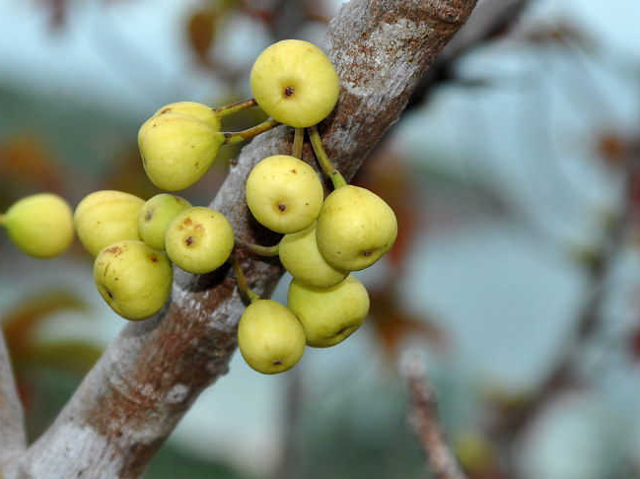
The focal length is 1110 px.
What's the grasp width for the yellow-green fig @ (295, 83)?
Best guess: 1.6 cm.
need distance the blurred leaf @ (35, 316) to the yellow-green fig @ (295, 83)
It's about 22.3 cm.
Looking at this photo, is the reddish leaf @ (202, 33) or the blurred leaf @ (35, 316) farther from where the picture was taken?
Farther: the reddish leaf
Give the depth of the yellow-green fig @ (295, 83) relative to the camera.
Close to 19.2 cm.
